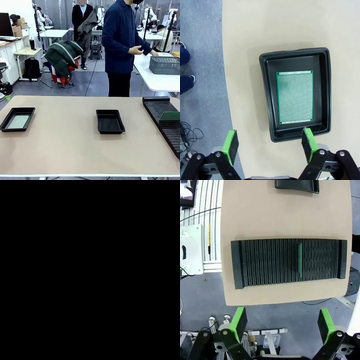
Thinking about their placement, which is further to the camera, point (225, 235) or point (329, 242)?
point (329, 242)

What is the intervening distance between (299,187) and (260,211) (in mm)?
197

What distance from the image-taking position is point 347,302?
850 millimetres

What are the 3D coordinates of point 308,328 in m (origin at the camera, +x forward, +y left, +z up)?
(1.726, -0.537, -0.834)

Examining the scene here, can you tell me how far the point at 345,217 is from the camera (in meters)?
0.540

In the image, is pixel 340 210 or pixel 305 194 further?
pixel 340 210

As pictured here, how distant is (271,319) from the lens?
1608 millimetres

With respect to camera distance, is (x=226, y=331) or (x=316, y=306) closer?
(x=226, y=331)

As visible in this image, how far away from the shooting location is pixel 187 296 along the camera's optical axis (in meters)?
1.386

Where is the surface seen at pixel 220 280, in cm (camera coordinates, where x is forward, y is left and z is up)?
(141.3, 55.0, -11.1)

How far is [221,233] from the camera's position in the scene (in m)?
0.485

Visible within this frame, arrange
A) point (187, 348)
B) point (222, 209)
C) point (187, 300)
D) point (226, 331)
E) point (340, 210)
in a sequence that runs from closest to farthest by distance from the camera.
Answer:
point (226, 331) → point (222, 209) → point (340, 210) → point (187, 300) → point (187, 348)

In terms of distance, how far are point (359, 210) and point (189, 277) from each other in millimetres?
2365

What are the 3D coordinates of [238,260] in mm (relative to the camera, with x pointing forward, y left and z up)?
(471, 114, 34)

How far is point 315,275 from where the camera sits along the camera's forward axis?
1.808 feet

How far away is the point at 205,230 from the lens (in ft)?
1.941

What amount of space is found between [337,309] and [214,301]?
168.7 centimetres

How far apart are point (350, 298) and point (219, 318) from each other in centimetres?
179.8

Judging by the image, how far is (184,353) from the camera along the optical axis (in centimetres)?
149.9

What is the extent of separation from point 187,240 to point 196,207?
188 millimetres

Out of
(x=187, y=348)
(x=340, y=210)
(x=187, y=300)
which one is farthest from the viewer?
(x=187, y=348)

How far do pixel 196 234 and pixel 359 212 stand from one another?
1.945 meters

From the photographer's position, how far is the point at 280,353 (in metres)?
1.768
